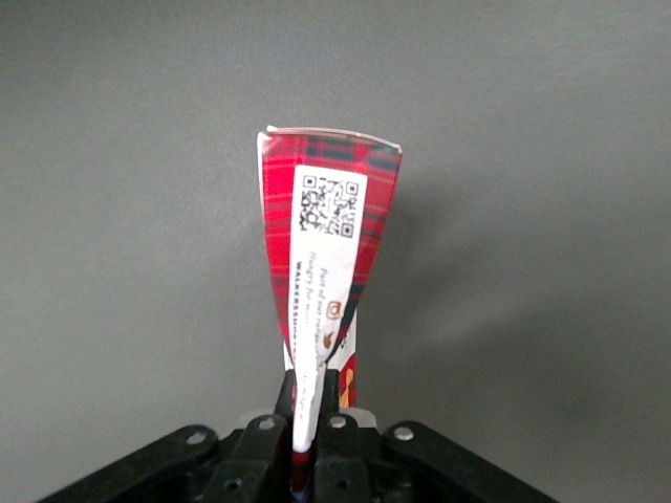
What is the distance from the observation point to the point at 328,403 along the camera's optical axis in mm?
130

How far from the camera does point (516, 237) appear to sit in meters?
0.23

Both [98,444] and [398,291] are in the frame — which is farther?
[98,444]

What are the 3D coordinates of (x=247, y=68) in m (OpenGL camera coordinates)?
(-0.053, 0.110, -0.236)

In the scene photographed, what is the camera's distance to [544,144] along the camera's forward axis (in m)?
0.22

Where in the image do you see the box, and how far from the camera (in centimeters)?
[326, 252], 10.6 centimeters

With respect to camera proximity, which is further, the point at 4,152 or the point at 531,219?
the point at 4,152

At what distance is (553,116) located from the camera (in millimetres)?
222

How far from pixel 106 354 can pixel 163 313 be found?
0.157 ft

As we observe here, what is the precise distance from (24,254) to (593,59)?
35.7cm

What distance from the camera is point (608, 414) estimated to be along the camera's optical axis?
9.08 inches

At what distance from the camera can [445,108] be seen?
227 mm

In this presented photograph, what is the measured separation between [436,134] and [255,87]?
0.355 ft

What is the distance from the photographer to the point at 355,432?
0.368 ft

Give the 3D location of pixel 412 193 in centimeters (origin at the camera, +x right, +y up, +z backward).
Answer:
(4.2, 3.6, -23.2)

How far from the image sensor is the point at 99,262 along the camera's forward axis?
254mm

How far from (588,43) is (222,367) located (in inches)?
10.94
